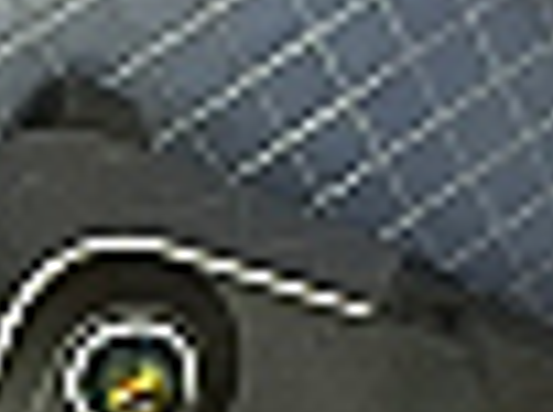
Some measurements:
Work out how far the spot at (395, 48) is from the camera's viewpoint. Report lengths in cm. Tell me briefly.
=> Maybe 70.0 cm.
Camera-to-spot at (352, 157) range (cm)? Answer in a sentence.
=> That's 71.1 cm.
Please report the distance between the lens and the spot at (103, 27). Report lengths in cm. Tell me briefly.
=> Estimated at 63.9 cm.
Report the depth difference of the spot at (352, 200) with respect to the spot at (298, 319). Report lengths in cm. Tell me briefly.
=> Roughly 29.5 cm farther from the camera.
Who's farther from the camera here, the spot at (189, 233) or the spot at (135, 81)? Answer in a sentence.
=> It would be the spot at (135, 81).
